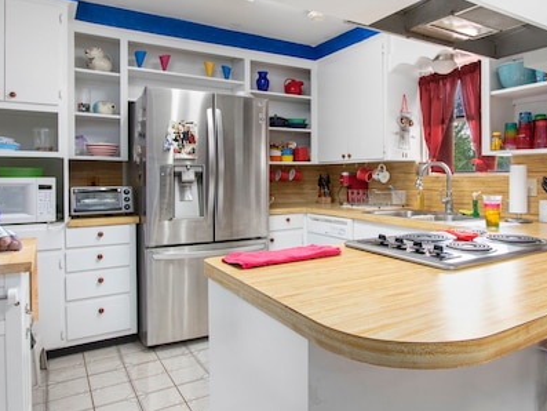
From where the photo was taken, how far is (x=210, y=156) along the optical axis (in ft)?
10.4

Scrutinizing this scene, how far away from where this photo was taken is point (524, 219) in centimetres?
245

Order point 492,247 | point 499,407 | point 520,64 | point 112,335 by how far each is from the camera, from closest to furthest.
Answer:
point 499,407 < point 492,247 < point 520,64 < point 112,335

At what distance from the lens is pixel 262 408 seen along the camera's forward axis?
1.13 meters

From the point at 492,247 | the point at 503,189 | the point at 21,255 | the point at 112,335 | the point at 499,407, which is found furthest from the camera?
the point at 112,335

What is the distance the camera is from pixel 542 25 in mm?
1255

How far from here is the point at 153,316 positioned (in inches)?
124

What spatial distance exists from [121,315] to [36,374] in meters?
0.66

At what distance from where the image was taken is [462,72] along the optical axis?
9.75 feet

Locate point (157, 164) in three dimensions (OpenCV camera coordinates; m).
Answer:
(-0.78, -0.29, 3.04)

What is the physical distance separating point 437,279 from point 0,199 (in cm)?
283

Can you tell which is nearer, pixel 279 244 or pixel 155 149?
pixel 155 149

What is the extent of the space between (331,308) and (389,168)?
3.10 metres

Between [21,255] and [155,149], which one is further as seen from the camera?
[155,149]

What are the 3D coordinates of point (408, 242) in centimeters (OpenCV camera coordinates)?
(52, 14, 159)

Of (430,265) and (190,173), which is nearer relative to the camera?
(430,265)

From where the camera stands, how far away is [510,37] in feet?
5.40

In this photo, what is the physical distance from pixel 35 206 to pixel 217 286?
6.80 feet

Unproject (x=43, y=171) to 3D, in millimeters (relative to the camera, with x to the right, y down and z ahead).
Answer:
(-1612, -250, 3243)

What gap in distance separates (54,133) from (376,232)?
2491mm

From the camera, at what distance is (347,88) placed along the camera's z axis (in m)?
3.71

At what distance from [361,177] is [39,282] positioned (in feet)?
8.54

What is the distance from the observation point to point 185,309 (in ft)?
10.6
